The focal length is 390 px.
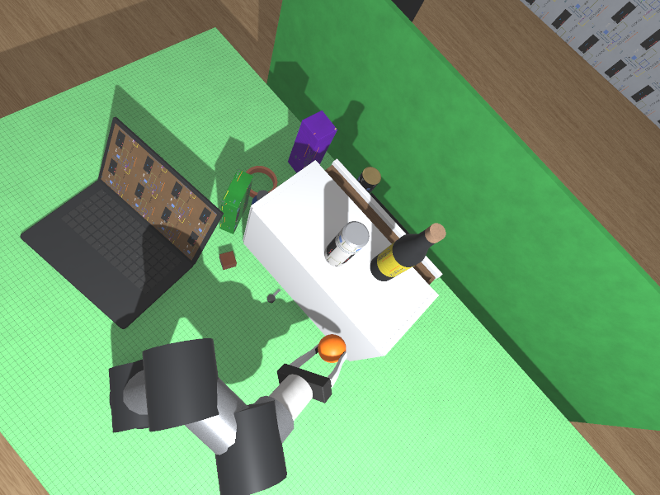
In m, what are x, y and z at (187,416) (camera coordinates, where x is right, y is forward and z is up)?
(-0.202, 0.556, -0.239)

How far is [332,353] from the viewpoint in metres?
0.816

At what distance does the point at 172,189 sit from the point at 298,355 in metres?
0.492

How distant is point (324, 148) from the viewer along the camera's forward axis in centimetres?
103.7

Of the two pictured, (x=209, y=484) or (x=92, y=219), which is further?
(x=92, y=219)

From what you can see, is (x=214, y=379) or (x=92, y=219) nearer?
(x=214, y=379)

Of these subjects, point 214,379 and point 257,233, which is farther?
point 257,233

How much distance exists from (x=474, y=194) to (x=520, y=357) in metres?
0.780

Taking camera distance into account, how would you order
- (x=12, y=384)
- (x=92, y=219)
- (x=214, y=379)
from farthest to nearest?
(x=92, y=219)
(x=12, y=384)
(x=214, y=379)

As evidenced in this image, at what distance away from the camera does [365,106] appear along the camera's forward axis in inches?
54.41

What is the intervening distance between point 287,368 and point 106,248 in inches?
20.36

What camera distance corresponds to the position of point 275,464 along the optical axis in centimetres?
60.6

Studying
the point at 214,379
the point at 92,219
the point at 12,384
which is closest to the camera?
the point at 214,379

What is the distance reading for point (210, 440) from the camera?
23.36 inches

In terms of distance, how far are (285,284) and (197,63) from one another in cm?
71.7

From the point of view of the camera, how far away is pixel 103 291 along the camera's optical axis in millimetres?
885

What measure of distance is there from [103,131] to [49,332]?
0.512 metres

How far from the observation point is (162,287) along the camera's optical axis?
0.924m

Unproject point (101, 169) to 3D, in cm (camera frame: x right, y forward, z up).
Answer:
(-54.5, 93.7, 18.6)

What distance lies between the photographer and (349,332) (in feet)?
2.826

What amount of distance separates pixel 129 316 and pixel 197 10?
7.211 feet

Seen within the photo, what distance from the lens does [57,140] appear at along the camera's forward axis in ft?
3.196

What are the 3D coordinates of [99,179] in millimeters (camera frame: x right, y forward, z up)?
(-563, 957, 166)
